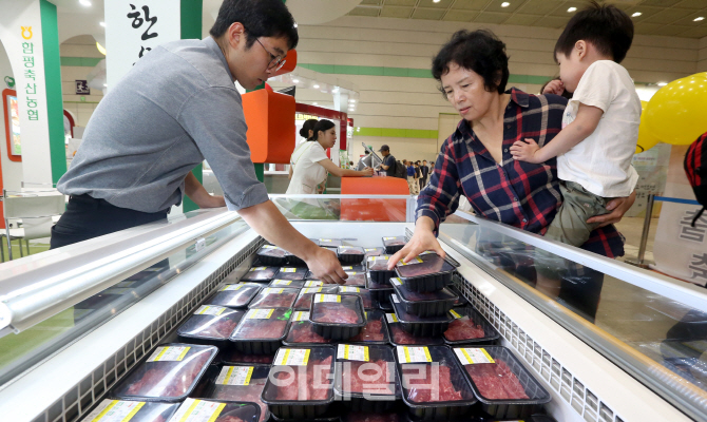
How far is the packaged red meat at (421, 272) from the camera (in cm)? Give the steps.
Edge pixels: (395, 268), (454, 268)
Real size ≈ 19.3 cm
Size in the image = 454 - 395 = 59 px
Focal length ≈ 350 px
Depth = focal length · real size / size in the image = 350 · 19.3 / 59 = 114.5 cm
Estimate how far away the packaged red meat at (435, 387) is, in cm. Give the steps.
Edge pixels: (402, 399), (475, 399)
Real size ≈ 17.8 cm
Size in the image = 475 - 402 = 73 px
Depth = focal length · real size / size in the image = 350 · 17.8 / 73 = 85.3 cm
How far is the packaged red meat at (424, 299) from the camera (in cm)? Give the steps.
Edge pixels: (391, 284), (458, 297)
Real size ≈ 21.7 cm
Size in the image = √((458 - 391)² + (297 - 284)²) = 68 px
Depth = focal length · real size / size in the image = 350 · 21.7 / 68 = 111.7 cm
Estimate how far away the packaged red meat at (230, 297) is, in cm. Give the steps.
Edge pixels: (205, 303), (261, 285)
Real size ≈ 21.9 cm
Size in the image = √((261 - 205)² + (303 - 285)²) = 59 px
Depth = focal length · real size / size in the image = 350 · 21.9 / 59 = 129.9 cm
